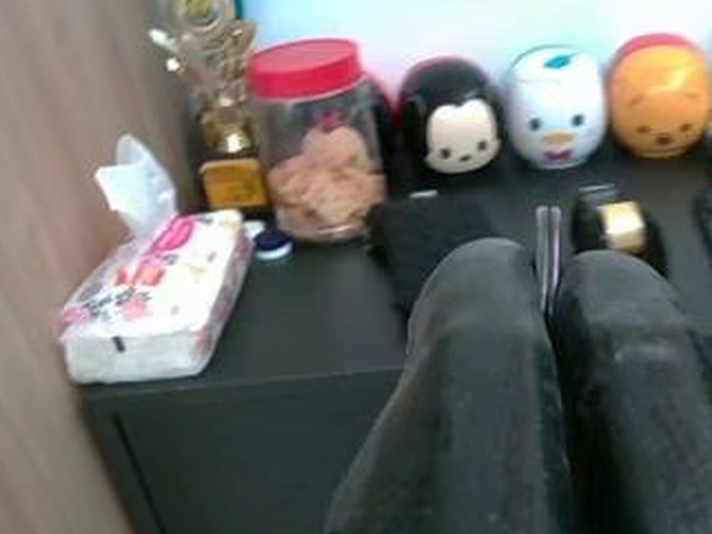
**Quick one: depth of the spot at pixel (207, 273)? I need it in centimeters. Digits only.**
69.8

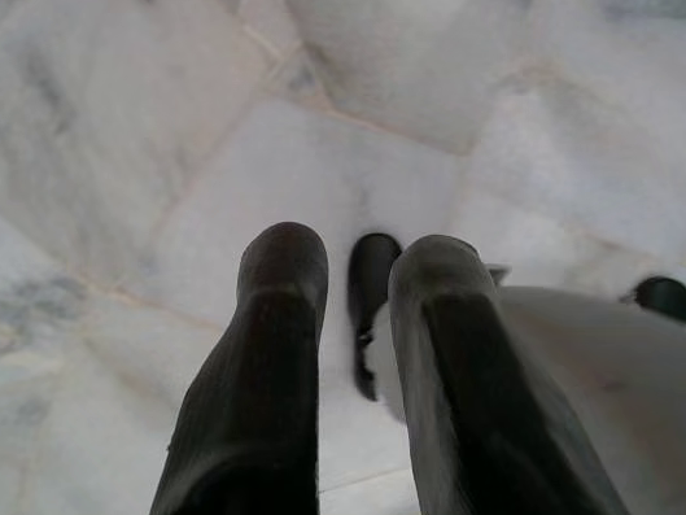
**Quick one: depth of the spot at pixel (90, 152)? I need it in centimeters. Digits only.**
63.6

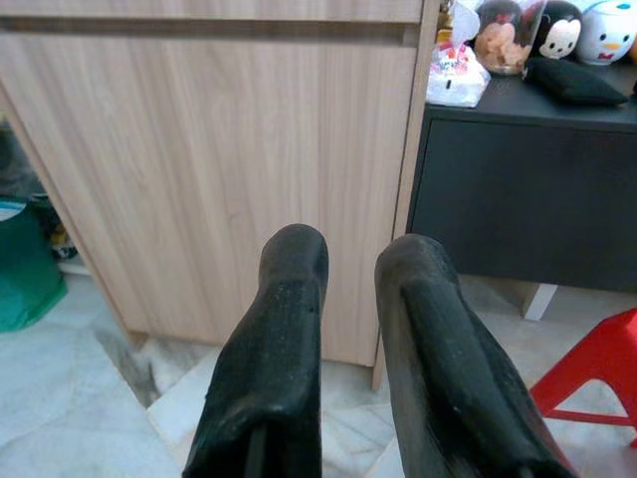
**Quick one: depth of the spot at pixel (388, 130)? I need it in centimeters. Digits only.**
48.9

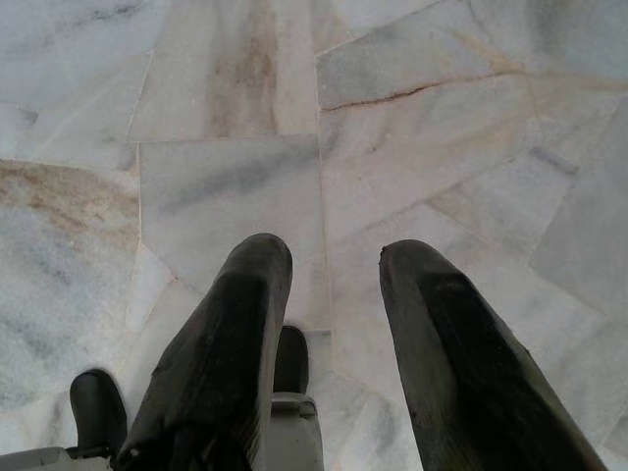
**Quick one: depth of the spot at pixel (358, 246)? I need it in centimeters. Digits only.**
69.9

